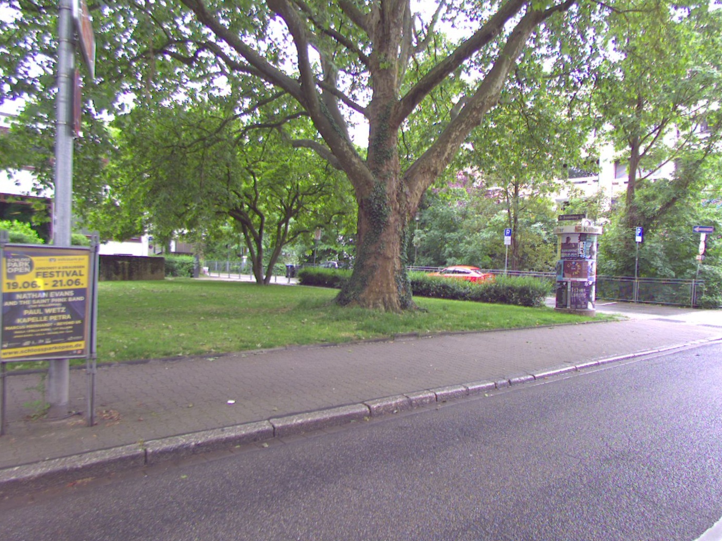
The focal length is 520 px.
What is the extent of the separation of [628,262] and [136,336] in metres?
24.1

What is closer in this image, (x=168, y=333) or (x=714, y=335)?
(x=168, y=333)

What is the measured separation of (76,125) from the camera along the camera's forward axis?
4.60 metres

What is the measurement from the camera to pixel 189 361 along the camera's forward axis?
23.4 feet

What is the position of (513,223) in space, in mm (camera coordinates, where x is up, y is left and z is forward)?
(2833, -9505, 32171)

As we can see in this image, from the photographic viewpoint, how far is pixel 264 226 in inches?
1217

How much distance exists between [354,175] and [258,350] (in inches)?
203

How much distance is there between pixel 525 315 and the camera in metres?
13.8

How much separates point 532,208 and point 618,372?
26407 millimetres

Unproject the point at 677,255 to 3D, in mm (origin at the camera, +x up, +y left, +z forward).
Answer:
(842, -18245, 29512)

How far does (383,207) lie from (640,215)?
62.5ft

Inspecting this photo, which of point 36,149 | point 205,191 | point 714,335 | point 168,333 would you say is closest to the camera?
point 168,333

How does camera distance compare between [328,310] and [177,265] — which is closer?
[328,310]

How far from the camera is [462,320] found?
39.2ft

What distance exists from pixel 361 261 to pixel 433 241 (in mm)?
25336

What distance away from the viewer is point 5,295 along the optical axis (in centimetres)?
417

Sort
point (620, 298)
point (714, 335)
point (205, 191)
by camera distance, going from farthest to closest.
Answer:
1. point (620, 298)
2. point (205, 191)
3. point (714, 335)

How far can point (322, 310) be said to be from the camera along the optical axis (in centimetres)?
1179

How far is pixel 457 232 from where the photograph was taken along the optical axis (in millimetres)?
33188

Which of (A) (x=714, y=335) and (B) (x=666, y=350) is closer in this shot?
(B) (x=666, y=350)

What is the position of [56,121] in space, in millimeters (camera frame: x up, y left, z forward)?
(1269, 2685, 4603)

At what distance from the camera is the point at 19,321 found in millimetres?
4210

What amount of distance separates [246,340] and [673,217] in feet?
78.1
